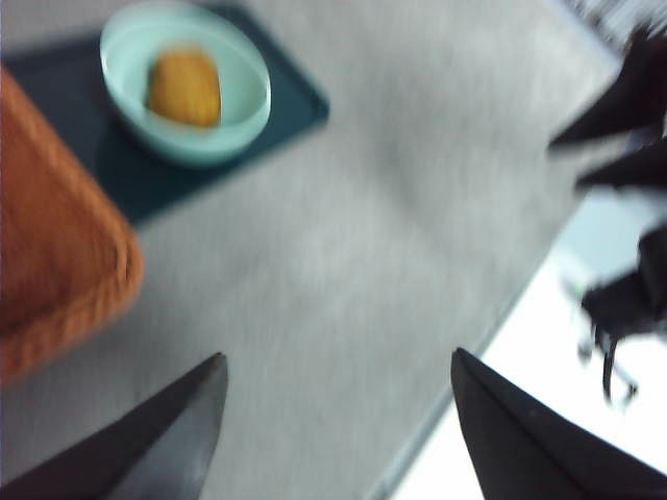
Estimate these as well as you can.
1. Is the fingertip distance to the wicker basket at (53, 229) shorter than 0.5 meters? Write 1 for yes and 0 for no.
1
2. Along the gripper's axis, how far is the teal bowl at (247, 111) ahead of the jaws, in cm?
30.5 centimeters ahead.
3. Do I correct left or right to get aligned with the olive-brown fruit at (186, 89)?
Should be left.
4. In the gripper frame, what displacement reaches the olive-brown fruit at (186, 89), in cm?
The hand-frame displacement from the fingertips to the olive-brown fruit at (186, 89) is 11.7 centimeters to the left, 6.0 centimeters up and 27.1 centimeters forward.
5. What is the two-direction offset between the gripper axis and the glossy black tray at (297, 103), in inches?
To line the gripper up with the glossy black tray at (297, 103) in its own frame, it should move 1.7 inches to the left and 1.7 inches up.
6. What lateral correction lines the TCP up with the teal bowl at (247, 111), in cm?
My estimate is 7.9 centimeters to the left.
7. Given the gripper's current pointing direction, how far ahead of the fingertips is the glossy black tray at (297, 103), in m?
The glossy black tray at (297, 103) is 0.381 meters ahead.
